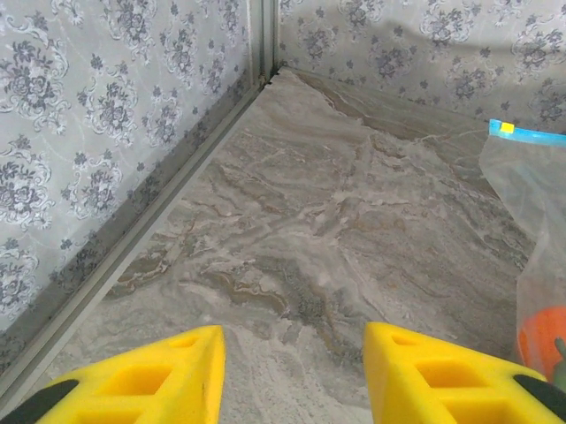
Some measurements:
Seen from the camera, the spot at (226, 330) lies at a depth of 30.4 cm.
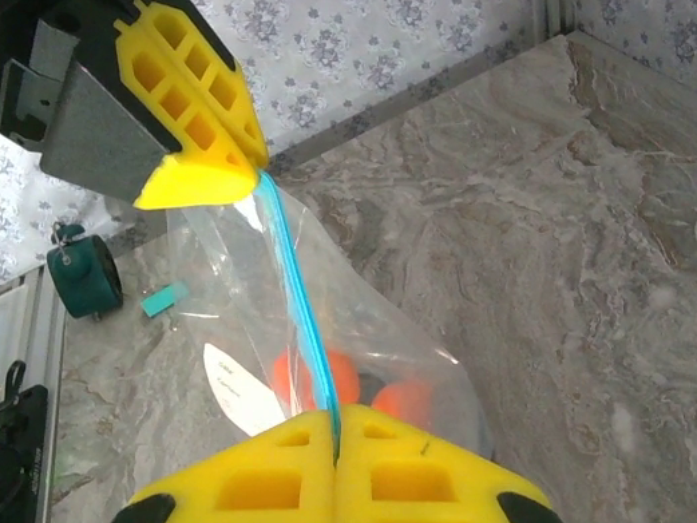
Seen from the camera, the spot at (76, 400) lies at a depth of 52.6 cm.
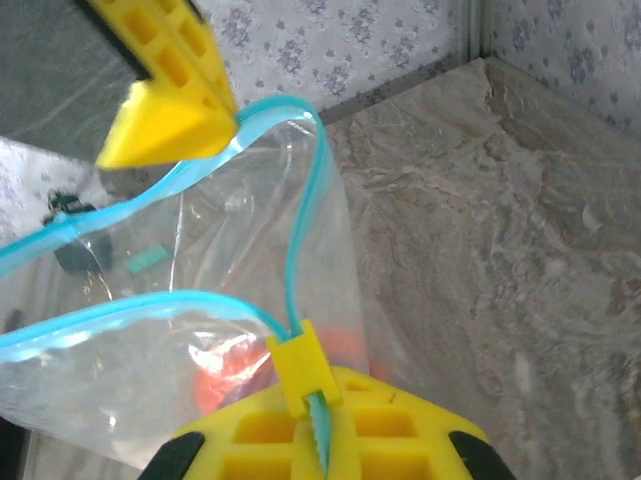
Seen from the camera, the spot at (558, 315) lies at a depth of 33.6 cm.
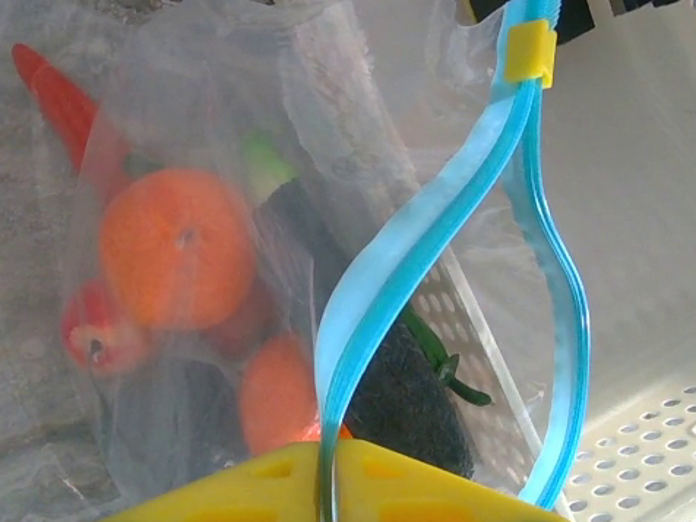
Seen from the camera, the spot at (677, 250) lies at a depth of 34.9 cm.
